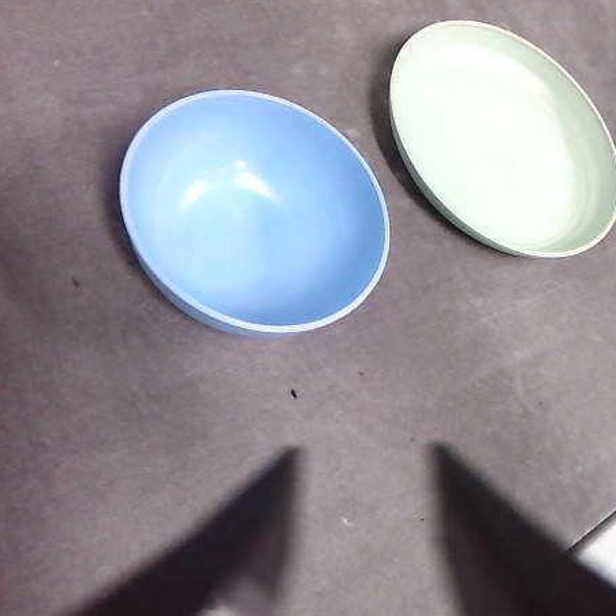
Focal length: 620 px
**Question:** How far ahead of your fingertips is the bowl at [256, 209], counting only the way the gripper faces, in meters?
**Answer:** Still 0.251 meters.

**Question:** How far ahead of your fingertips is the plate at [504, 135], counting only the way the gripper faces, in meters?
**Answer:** Still 0.397 meters.

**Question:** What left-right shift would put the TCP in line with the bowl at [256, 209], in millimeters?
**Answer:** It's 66 millimeters to the left.

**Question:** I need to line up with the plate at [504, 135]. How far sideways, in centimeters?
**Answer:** 10.5 centimeters to the right to line up with the plate at [504, 135].

